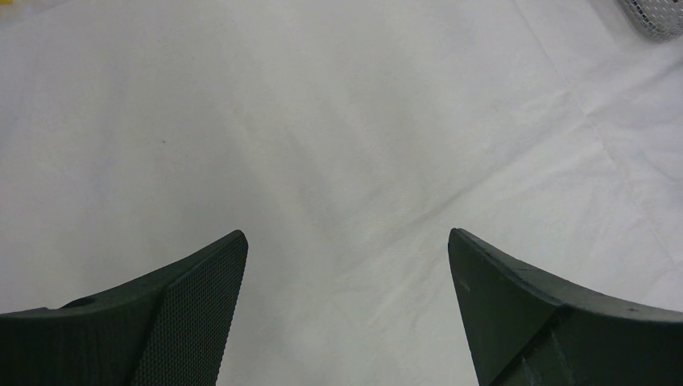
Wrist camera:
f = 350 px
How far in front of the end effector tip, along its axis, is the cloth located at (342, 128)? 15.3 cm
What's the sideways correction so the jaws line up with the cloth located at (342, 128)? left: 0.4 cm
